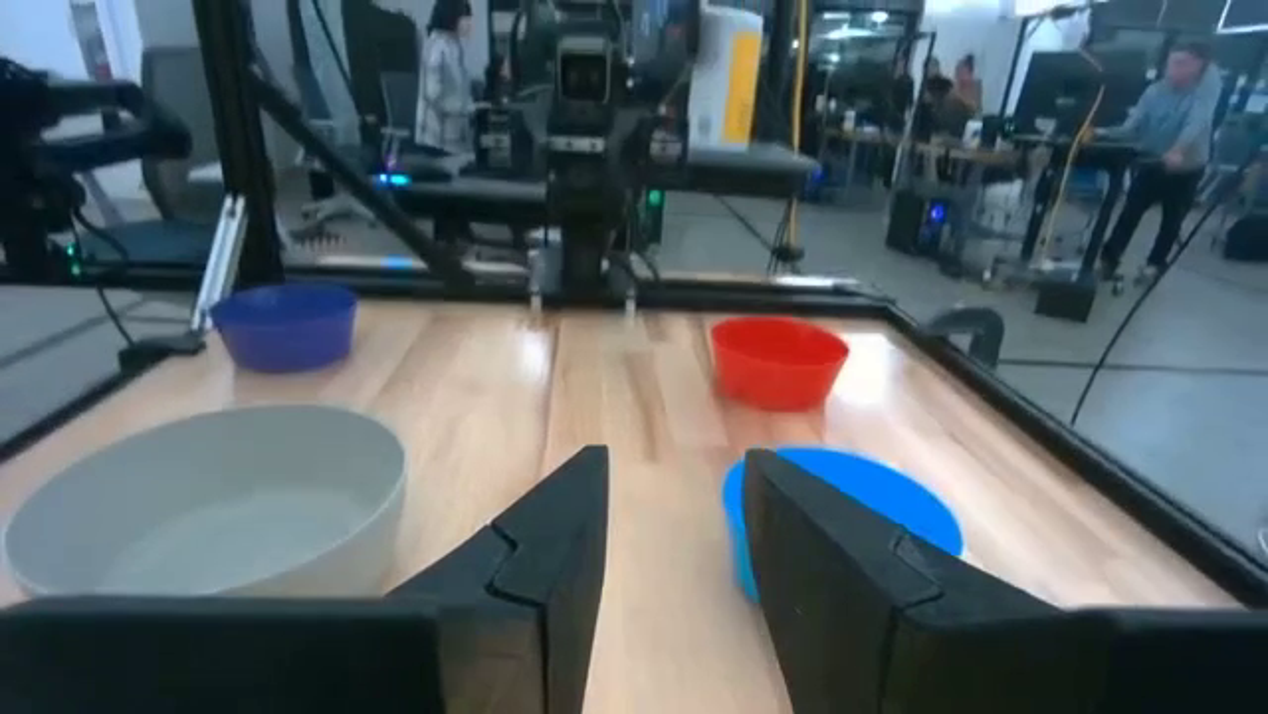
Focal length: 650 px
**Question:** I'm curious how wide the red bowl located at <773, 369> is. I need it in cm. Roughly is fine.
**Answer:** 10 cm.

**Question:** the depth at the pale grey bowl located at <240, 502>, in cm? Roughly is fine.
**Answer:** 36 cm.

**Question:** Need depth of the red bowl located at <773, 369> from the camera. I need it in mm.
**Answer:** 516 mm.

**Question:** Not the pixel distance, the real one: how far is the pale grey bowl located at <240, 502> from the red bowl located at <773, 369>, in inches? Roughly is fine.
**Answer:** 15 in.

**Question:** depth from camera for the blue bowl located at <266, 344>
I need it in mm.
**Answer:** 522 mm.

